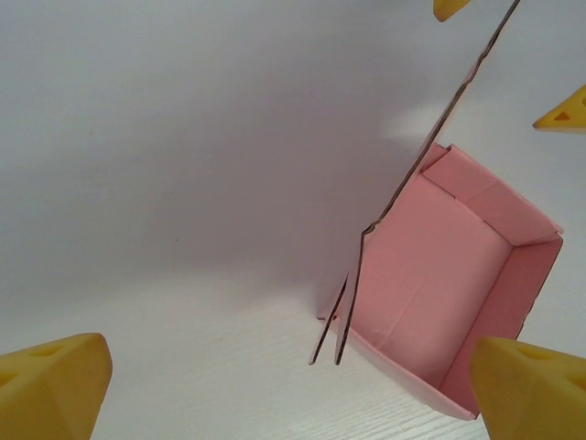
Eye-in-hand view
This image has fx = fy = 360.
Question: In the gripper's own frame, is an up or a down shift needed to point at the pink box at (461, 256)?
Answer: down

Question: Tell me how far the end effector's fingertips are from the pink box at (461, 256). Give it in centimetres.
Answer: 23.5 cm

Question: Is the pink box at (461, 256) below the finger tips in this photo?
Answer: no

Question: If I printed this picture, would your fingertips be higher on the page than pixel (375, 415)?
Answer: yes

